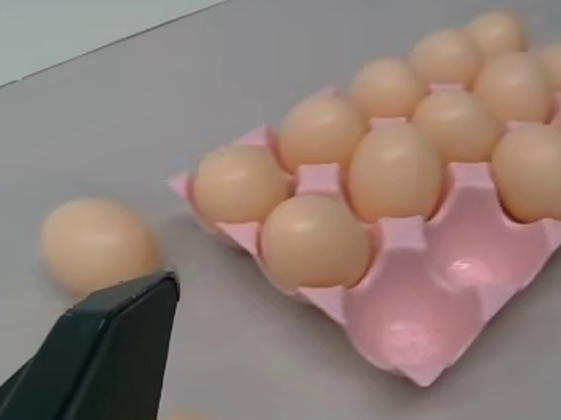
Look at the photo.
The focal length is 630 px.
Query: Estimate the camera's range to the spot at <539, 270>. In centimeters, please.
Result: 24.9 cm
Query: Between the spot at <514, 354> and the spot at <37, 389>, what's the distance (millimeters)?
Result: 188 mm
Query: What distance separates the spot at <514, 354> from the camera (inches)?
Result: 8.5 in
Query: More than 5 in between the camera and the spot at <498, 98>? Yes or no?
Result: Yes
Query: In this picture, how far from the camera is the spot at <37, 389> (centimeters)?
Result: 6.6 cm
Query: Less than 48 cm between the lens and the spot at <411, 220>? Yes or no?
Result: Yes
